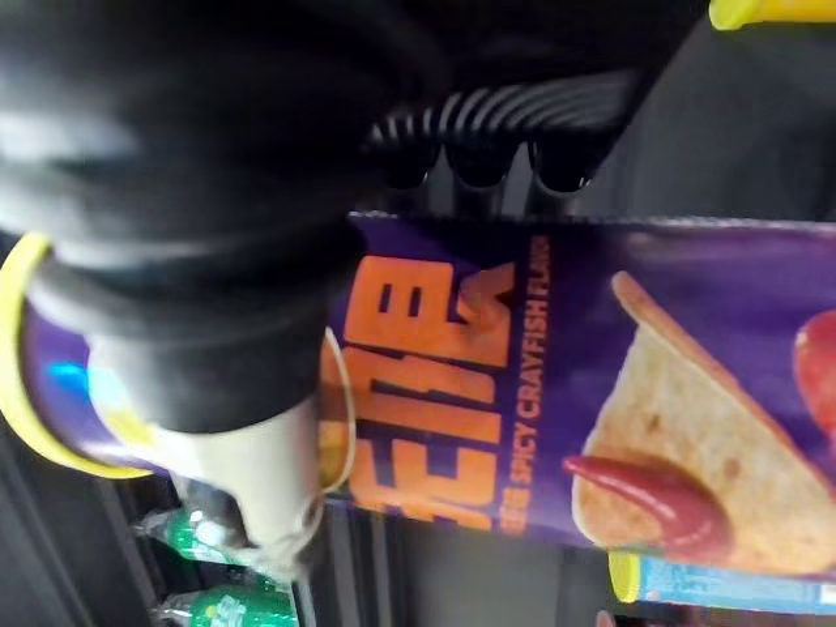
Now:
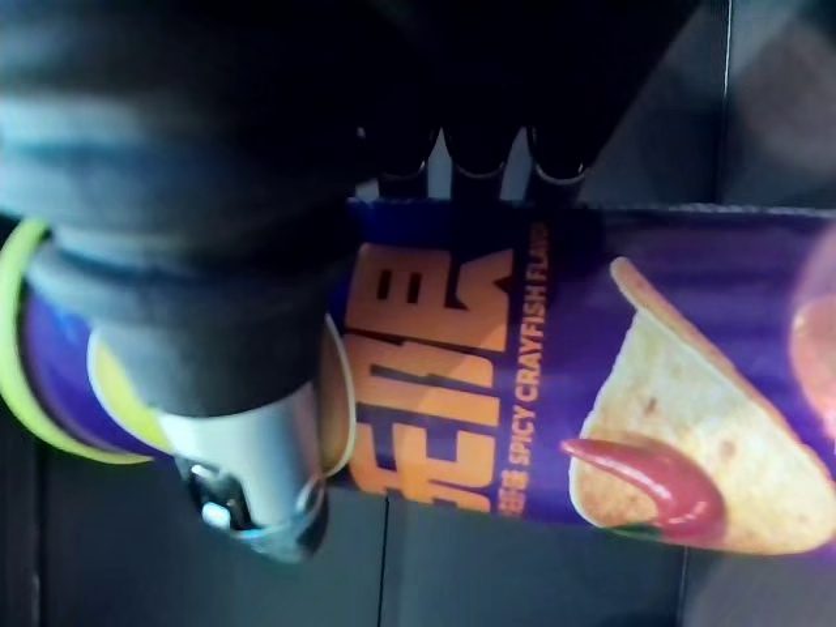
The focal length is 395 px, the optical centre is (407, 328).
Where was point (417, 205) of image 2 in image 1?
on the gripper
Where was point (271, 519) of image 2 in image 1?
on the gripper
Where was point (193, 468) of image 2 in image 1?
on the gripper
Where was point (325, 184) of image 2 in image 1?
on the gripper
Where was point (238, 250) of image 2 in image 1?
on the gripper
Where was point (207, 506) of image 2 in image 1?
on the gripper
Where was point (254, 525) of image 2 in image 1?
on the gripper
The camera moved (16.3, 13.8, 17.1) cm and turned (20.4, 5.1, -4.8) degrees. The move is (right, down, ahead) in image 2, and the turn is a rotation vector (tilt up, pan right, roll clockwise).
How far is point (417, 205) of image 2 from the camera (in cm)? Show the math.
In image 1: it moves with the camera, so can't triangulate
Estimated depth ~ 9.1 cm
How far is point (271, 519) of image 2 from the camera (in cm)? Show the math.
In image 1: it moves with the camera, so can't triangulate
Estimated depth ~ 7.3 cm
